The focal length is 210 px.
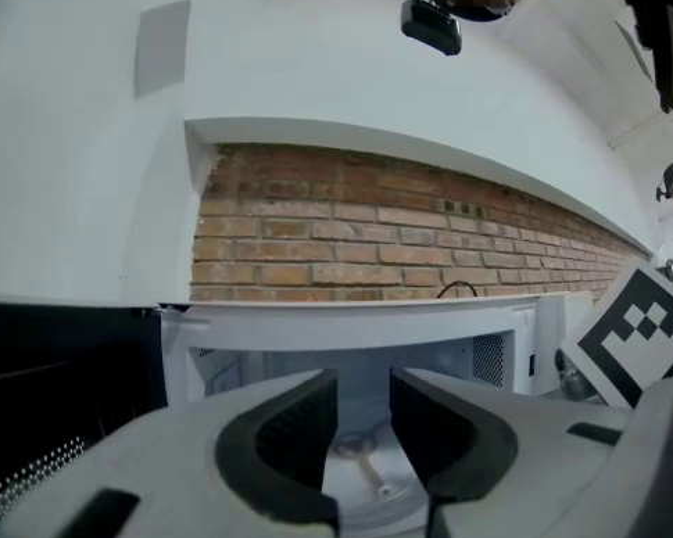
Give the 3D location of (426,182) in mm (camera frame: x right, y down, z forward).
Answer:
(285, -282, 604)

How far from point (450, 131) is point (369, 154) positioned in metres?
0.247

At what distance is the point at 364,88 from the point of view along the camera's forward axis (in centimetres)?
43.3

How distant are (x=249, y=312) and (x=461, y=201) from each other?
0.721 meters

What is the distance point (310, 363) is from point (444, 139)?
0.630 metres

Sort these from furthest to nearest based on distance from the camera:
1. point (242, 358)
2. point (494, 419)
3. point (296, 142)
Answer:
point (296, 142) > point (242, 358) > point (494, 419)

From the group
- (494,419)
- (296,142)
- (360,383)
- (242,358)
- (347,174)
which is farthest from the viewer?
(347,174)

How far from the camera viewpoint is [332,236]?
0.535 m

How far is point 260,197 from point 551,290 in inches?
44.36

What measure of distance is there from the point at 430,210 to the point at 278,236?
45.0 cm

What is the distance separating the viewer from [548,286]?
60.6 cm

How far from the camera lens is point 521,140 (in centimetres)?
50.3

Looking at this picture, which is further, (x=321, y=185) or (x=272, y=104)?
(x=321, y=185)

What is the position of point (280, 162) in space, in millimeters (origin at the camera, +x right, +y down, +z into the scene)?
(-162, -299, 554)

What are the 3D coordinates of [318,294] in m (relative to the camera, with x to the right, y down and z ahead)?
(-0.044, 0.062, 0.505)

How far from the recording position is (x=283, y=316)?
0.134 m

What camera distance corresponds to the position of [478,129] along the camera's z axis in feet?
1.553

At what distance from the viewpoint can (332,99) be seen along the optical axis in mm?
420

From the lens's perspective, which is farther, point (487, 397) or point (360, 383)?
point (360, 383)

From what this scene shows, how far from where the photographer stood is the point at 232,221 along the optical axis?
0.511 meters

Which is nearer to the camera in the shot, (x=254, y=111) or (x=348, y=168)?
(x=254, y=111)

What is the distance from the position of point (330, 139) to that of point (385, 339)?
52.0 centimetres

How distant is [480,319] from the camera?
15.0cm
